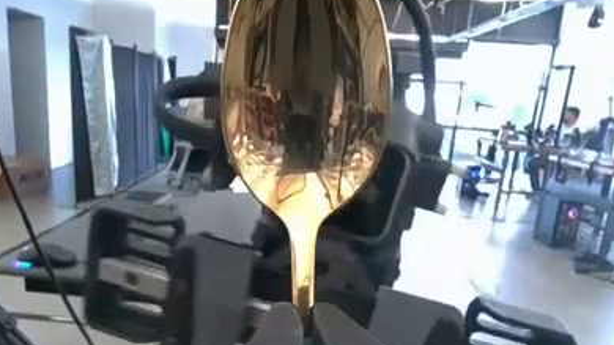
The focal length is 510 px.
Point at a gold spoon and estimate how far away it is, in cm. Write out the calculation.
Location: (306, 70)
Endpoints: (225, 140), (384, 140)
Size in pixels = 384 - 225 = 159 px
Actual size ≈ 3.6 cm
Depth = focal length · actual size / size in pixels = 510 · 3.6 / 159 = 11.5 cm
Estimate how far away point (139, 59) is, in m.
5.863
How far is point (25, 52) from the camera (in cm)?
540.2
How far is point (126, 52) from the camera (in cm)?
570.7
